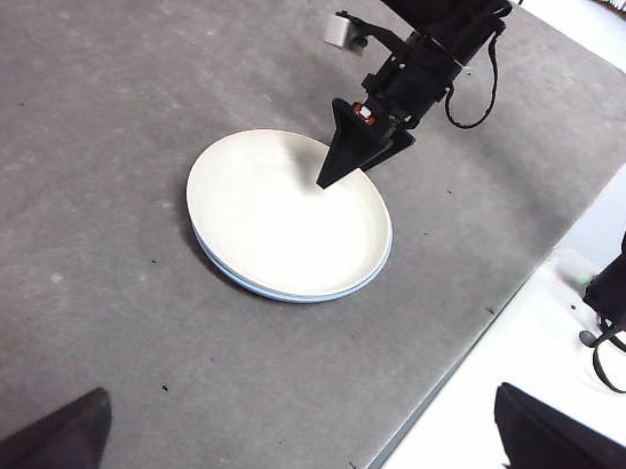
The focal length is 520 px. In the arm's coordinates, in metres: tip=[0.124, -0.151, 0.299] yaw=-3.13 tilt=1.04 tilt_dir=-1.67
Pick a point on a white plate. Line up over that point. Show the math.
White plate: pixel (290, 239)
Spot straight below the gripper: below the image
Error right in the image ≈ 0.029 m
Error up in the image ≈ 0.288 m
Image right, in the arm's axes = (cos(yaw), sin(yaw)) = (cos(-3.13), sin(-3.13)) = (-1.000, -0.012)
Image up, in the arm's axes = (-sin(yaw), cos(yaw)) = (0.012, -1.000)
Move = error right * image right + error up * image up = 0.029 * (-1.000, -0.012) + 0.288 * (0.012, -1.000) = (-0.026, -0.288) m
New position = tip + move = (0.124, -0.151) + (-0.026, -0.288) = (0.098, -0.439) m
Length of the move = sqrt((-0.026)^2 + (-0.288)^2) = 0.289 m
Lined up to begin with (within 0.02 m)? 0.289 >= 0.02, so no
